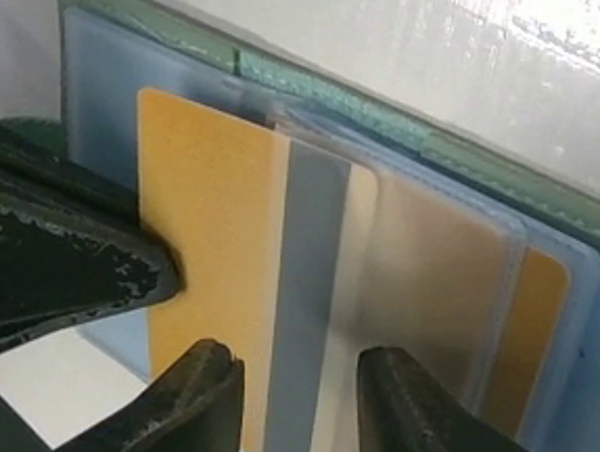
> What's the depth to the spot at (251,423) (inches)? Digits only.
7.2
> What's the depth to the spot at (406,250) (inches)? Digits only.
5.4
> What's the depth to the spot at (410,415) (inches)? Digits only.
3.9
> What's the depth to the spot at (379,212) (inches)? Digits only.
5.4
